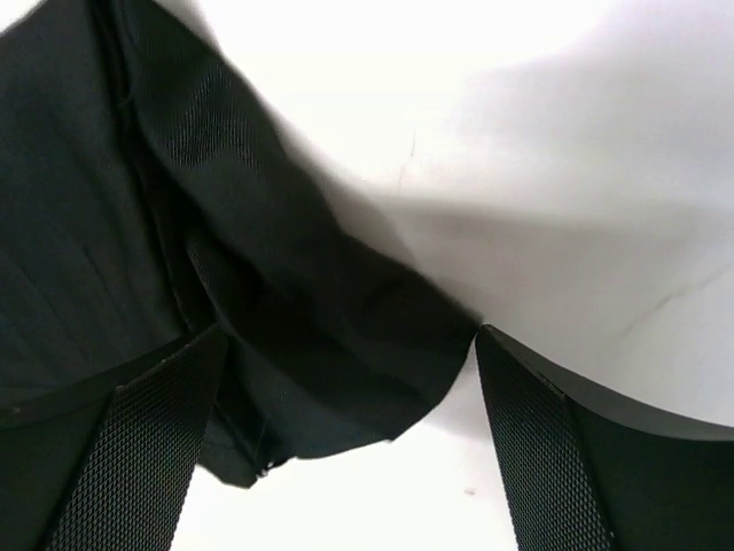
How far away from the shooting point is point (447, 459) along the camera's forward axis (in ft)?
0.675

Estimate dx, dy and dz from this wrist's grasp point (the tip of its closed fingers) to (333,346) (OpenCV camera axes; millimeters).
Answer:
(-7, 9, 28)

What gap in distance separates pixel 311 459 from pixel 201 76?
189mm

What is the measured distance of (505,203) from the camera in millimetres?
140

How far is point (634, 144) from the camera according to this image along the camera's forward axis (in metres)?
0.120

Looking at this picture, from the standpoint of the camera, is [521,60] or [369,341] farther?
[369,341]

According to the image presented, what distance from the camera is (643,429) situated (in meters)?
0.066

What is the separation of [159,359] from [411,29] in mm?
110

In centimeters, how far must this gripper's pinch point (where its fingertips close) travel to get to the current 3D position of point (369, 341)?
2.3

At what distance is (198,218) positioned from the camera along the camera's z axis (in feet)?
0.575

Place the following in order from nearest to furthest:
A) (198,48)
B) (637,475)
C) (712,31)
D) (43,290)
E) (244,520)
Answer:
(637,475) < (712,31) < (198,48) < (43,290) < (244,520)

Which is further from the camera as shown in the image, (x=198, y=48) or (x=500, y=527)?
(x=500, y=527)

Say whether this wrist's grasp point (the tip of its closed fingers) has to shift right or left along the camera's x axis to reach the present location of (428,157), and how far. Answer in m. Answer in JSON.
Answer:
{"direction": "right", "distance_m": 0.026}

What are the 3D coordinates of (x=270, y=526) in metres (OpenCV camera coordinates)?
(-0.064, 0.163, 0.296)

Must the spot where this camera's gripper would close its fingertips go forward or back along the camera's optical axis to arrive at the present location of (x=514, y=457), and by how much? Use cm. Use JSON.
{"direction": "back", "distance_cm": 3.7}

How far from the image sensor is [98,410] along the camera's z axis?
0.264 feet

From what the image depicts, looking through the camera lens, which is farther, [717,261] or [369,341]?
[369,341]

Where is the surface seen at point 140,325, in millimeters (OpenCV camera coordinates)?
(-110, 22, 218)

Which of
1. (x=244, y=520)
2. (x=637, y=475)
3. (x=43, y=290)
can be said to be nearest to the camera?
(x=637, y=475)

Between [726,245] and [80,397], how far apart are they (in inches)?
6.47

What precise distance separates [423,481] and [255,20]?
206 mm

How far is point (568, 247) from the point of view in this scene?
0.140 m

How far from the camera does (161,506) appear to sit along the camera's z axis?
0.105m

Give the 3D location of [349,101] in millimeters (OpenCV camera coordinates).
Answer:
(-5, -56, 140)

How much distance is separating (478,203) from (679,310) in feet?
0.232

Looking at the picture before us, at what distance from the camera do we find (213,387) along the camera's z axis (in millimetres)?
141

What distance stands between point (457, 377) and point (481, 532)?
10.5 cm
